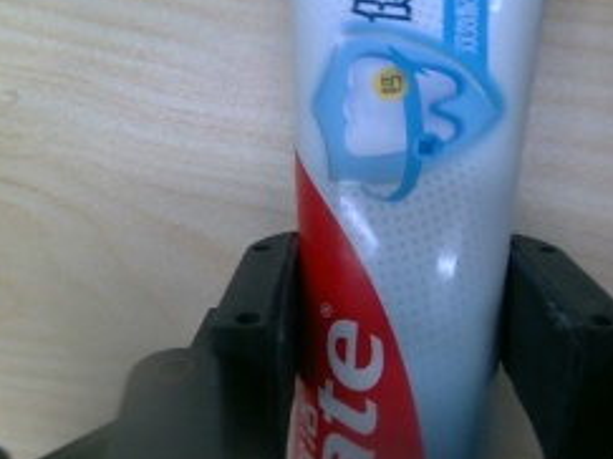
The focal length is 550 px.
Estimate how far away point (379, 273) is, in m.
0.080
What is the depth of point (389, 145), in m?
0.079
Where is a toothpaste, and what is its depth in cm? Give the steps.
Position in the image: (414, 11)
Endpoints: (301, 244), (508, 244)
Size in pixels = 508 − 301 = 207 px
Actual size ≈ 3.2 cm
Depth = focal length × actual size / size in pixels = 550 × 3.2 / 207 = 8.5 cm
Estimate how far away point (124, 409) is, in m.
0.061
